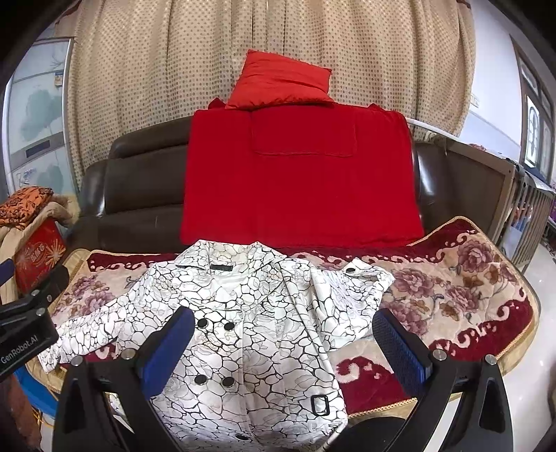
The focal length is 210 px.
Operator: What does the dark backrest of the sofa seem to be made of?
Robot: It seems to be made of leather or a leather-like material.
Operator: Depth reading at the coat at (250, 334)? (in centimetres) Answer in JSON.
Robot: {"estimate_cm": 34.8}
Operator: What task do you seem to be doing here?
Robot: I seem to be handling or tidying the clothing laid out on the sofa.
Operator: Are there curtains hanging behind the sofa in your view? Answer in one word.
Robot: Yes
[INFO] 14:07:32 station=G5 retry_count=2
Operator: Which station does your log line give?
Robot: Station G5
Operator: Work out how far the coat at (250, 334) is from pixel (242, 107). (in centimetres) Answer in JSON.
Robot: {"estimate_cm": 71.2}
